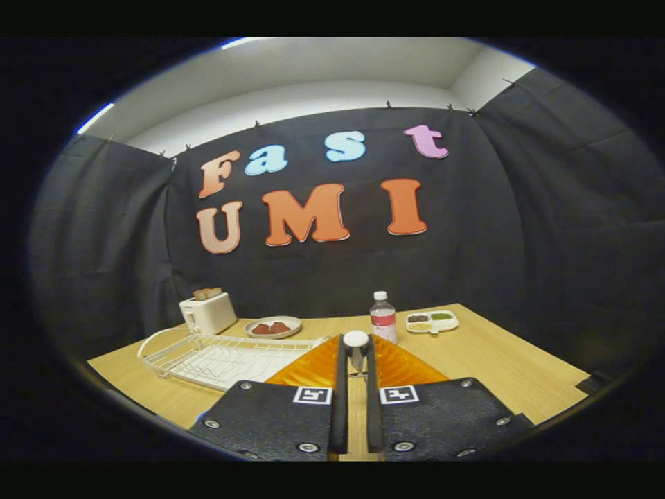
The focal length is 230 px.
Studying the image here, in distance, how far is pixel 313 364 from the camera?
0.099 m

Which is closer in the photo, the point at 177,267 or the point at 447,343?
the point at 447,343

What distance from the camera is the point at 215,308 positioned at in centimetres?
68.7

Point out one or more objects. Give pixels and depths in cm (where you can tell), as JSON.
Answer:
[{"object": "small plate", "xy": [273, 326], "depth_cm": 71.3}, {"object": "white divided dish", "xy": [431, 321], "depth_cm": 63.6}, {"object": "white wire dish rack", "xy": [212, 357]}, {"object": "white toaster", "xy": [208, 313], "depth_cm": 64.1}, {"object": "white ceiling", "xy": [330, 66]}, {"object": "spoon", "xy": [355, 341], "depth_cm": 11.9}]

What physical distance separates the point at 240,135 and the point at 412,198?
91.2cm

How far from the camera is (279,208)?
902 mm

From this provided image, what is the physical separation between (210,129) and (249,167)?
0.576 meters

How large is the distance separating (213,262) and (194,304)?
15.08 inches

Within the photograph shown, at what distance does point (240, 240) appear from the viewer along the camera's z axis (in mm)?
929

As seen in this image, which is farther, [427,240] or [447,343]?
[427,240]

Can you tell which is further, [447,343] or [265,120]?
[265,120]

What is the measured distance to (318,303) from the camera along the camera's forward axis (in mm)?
870

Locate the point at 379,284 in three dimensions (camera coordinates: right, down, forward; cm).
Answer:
(17.9, 15.2, 83.7)

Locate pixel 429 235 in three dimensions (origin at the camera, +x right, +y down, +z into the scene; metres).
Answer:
(0.372, -0.062, 0.814)

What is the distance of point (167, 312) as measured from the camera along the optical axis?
0.906 metres

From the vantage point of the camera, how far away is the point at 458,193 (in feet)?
2.605

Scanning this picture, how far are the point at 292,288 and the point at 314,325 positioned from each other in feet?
0.678

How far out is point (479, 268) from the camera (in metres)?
0.774
